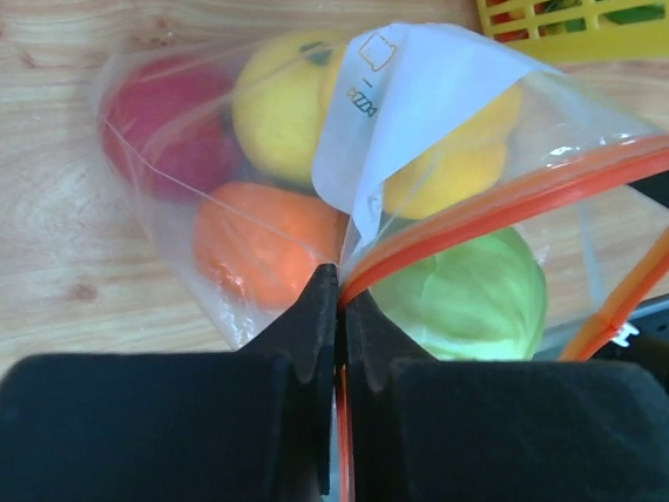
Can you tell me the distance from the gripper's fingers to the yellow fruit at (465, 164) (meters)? Approximately 0.055 meters.
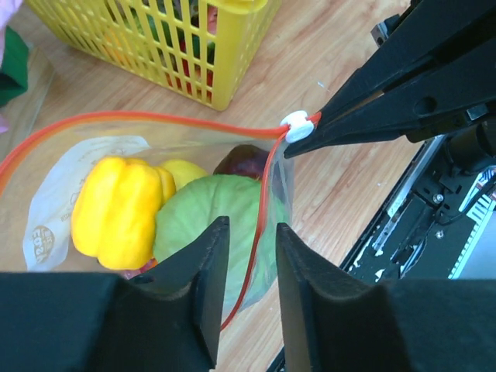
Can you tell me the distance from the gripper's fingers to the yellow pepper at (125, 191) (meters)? Approximately 0.115 meters.
